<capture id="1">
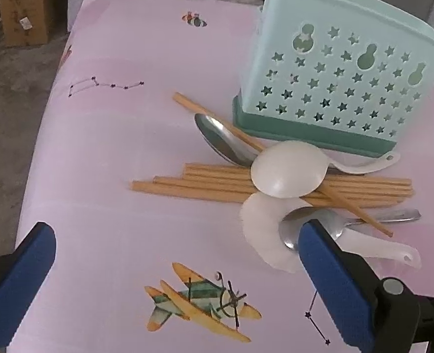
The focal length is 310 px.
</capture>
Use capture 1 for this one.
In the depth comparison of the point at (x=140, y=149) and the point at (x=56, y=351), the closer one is the point at (x=56, y=351).
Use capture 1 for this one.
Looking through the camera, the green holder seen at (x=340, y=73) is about 228 millimetres away.
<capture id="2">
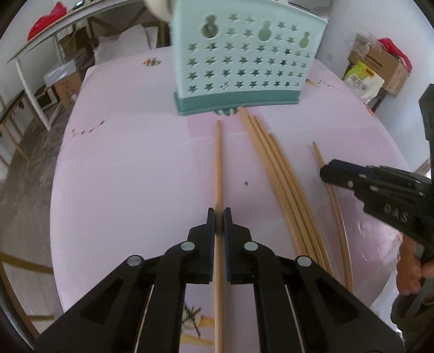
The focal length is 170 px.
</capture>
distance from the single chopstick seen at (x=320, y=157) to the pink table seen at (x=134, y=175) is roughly 195 millimetres
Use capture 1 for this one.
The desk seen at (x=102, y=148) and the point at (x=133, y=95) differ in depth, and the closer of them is the desk seen at (x=102, y=148).
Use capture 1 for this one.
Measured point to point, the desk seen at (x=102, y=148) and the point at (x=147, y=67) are 128 millimetres apart.
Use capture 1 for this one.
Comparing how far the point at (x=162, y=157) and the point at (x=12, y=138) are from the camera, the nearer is the point at (x=162, y=157).
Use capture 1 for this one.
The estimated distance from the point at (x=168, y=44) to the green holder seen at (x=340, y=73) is 228 millimetres.
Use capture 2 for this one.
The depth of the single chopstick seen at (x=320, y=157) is 170 millimetres.
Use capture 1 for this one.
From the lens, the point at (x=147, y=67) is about 316 millimetres away.
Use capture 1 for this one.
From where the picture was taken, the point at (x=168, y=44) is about 360 millimetres away.
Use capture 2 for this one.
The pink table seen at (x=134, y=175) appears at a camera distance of 144 millimetres.
